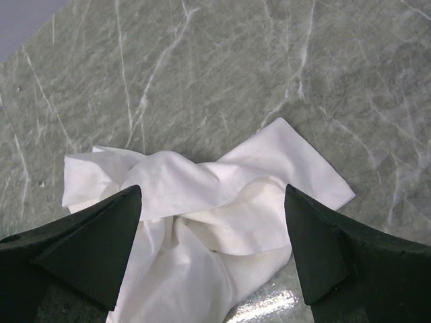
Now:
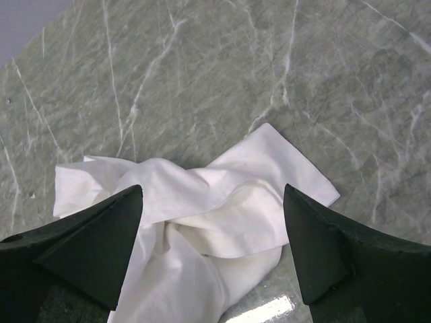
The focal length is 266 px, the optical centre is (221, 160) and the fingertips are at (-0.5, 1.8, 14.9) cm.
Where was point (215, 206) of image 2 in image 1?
[226, 202]
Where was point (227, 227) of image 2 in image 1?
[237, 224]
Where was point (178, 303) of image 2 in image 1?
[186, 300]
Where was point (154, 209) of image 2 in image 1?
[163, 203]
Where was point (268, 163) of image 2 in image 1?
[281, 159]
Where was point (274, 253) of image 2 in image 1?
[285, 251]
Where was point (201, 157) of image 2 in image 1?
[212, 151]
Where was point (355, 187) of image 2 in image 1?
[371, 187]
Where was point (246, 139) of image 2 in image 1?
[258, 134]
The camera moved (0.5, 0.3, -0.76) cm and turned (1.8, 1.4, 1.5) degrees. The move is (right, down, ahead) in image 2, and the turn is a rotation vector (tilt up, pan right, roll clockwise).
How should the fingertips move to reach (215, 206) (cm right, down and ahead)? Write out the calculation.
Match in image 1: (226, 202)
Lens distortion: small
Without the rotation = (226, 202) rotated by (-1.8, -1.4, -1.5) degrees = (221, 211)
Disparity in x = 221 − 215 = 6 px, too small to triangulate
Depth ≈ 27.3 cm
Right of the camera = (x − centre x) × depth ÷ focal length = (215 − 221) × 27.3 ÷ 266 = -0.6 cm
Down from the camera = (y − centre y) × depth ÷ focal length = (206 − 160) × 27.3 ÷ 266 = 4.7 cm
Offset = (right, down, depth) − fingertips = (-0.6, 4.7, 27.3) − (-0.5, 1.8, 14.9) = (-0.1, 2.9, 12.4) cm
Between the fingers? no
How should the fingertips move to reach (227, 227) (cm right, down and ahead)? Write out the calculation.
Match in image 1: (237, 224)
Lens distortion: small
Without the rotation = (237, 224) rotated by (-1.8, -1.4, -1.5) degrees = (232, 232)
Disparity in x = 232 − 227 = 5 px, too small to triangulate
Depth ≈ 27.0 cm
Right of the camera = (x − centre x) × depth ÷ focal length = (227 − 221) × 27.0 ÷ 266 = 0.6 cm
Down from the camera = (y − centre y) × depth ÷ focal length = (227 − 160) × 27.0 ÷ 266 = 6.8 cm
Offset = (right, down, depth) − fingertips = (0.6, 6.8, 27.0) − (-0.5, 1.8, 14.9) = (1.1, 5.0, 12.1) cm
Between the fingers? no
